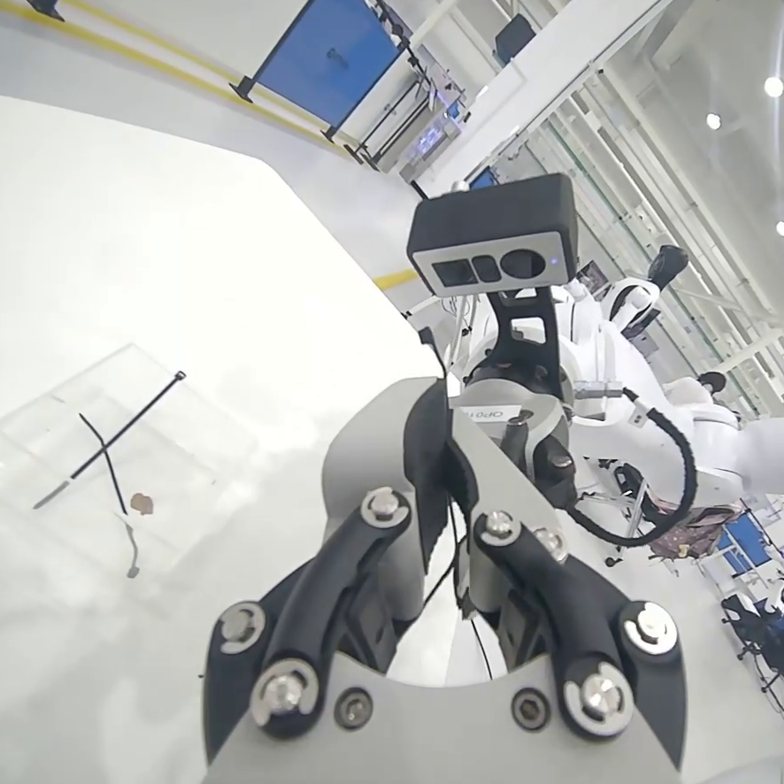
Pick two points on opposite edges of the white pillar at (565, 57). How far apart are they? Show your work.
Real size: about 56.5 cm
Opposite edges: (541, 31), (584, 78)
Size in pixels = sqrt((584 - 541)^2 + (78 - 31)^2) = 64 px
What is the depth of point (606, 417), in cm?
26.4
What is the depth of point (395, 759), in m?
0.051
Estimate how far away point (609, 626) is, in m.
0.072
